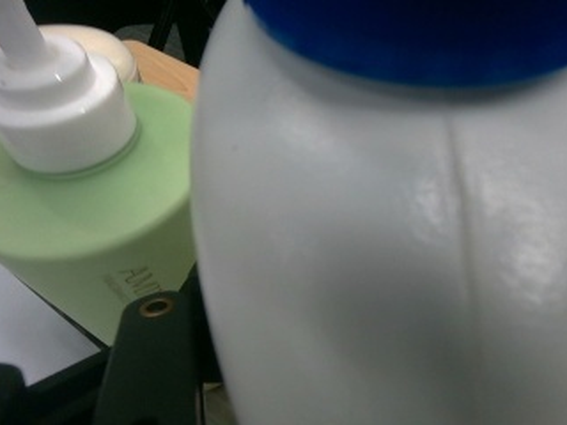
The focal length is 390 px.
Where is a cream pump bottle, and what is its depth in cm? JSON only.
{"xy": [71, 172], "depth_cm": 11.4}
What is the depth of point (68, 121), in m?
0.105
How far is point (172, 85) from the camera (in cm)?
45.7
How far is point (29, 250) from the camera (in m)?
0.104
